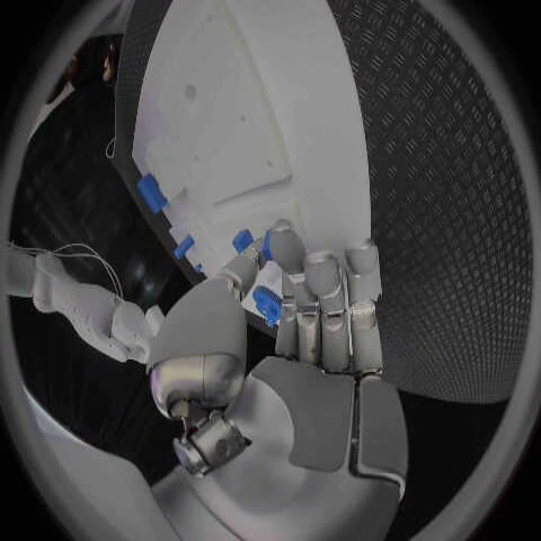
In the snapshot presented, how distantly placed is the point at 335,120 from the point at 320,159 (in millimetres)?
22

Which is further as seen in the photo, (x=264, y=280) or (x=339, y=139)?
(x=264, y=280)

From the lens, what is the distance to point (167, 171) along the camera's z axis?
16.1 centimetres

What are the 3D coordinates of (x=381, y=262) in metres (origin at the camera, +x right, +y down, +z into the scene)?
(0.088, -0.005, 0.106)

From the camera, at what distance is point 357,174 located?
0.076m

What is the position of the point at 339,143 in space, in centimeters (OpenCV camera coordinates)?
(3.8, -5.8, 7.1)

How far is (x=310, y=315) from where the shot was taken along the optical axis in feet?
0.313

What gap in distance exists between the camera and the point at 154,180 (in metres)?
0.211

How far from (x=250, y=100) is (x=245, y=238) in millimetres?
95

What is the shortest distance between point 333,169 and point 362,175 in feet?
0.060

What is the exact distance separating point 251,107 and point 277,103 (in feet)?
0.052

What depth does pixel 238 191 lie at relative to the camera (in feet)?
0.406

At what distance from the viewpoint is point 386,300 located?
123 millimetres

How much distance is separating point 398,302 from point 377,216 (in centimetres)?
7.7

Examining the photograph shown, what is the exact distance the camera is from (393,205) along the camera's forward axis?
77mm

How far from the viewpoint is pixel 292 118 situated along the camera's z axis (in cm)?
7.4

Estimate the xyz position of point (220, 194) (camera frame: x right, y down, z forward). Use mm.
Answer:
(-52, -61, 140)

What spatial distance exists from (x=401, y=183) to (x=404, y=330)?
0.441 ft

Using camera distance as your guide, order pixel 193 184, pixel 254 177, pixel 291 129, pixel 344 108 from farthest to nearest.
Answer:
pixel 193 184, pixel 254 177, pixel 291 129, pixel 344 108

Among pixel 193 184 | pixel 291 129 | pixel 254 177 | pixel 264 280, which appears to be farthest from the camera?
pixel 264 280

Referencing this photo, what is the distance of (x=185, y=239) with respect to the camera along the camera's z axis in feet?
0.775

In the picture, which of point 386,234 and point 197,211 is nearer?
point 386,234

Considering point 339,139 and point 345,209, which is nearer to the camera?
point 339,139
